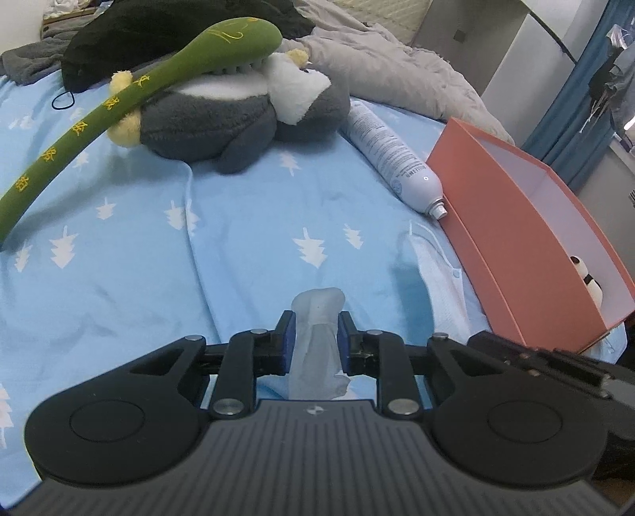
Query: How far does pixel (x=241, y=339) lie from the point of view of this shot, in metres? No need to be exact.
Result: Pixel (x=241, y=339) sits about 0.10 metres away.
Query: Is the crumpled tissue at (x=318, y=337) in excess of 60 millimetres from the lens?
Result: yes
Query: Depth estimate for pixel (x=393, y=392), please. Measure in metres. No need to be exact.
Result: It's roughly 0.07 metres from the lens.
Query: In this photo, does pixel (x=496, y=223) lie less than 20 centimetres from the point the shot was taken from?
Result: no
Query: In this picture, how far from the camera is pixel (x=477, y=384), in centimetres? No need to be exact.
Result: I'd say 6 centimetres.
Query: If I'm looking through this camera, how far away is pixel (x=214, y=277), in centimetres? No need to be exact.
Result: Roughly 22 centimetres.
